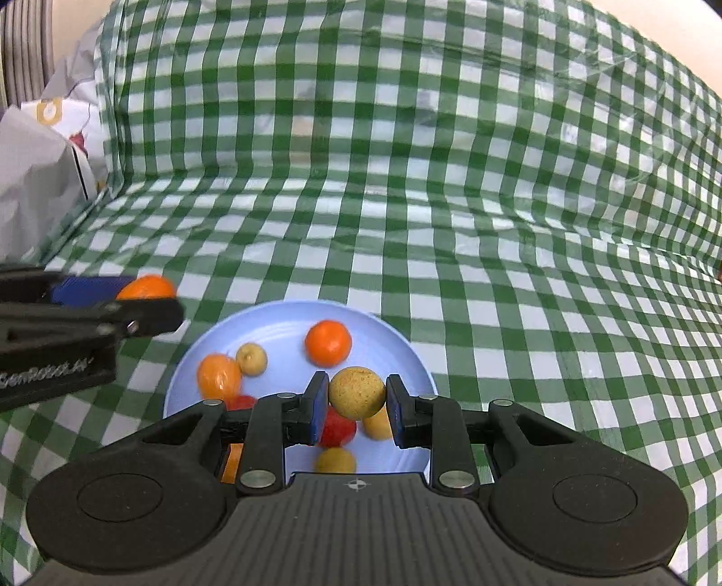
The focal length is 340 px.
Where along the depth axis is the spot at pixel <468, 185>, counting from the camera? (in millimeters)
500 mm
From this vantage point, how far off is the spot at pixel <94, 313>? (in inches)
3.8 in
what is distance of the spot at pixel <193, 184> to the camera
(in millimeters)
486 mm
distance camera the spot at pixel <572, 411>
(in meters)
0.255 m
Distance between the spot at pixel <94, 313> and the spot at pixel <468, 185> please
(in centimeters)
52.4 cm
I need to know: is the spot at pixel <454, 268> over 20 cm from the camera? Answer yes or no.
yes
